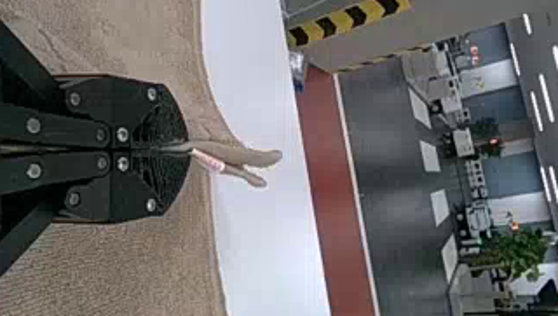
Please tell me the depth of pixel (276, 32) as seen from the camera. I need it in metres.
Approx. 0.48 metres
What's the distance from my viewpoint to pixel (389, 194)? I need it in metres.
Approx. 4.11 metres
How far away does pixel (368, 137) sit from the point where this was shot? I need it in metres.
Approx. 3.87 metres
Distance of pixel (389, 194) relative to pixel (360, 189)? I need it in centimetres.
Approx. 93 centimetres
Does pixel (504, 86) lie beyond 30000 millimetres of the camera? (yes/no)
No
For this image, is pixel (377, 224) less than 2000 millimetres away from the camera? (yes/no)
No
